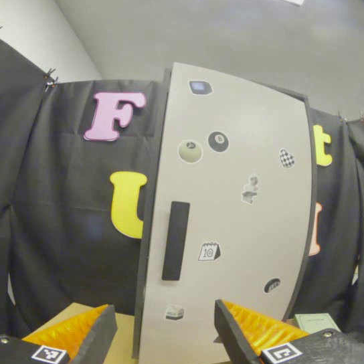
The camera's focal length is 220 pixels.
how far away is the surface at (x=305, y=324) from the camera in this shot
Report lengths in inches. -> ~23.9 in
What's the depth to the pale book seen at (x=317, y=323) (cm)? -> ~59.7 cm
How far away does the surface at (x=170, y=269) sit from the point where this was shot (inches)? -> ~16.4 in
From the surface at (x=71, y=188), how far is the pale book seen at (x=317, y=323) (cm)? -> ~134.7 cm
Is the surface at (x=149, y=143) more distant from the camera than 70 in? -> No
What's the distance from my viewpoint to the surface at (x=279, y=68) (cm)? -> ~182.9 cm
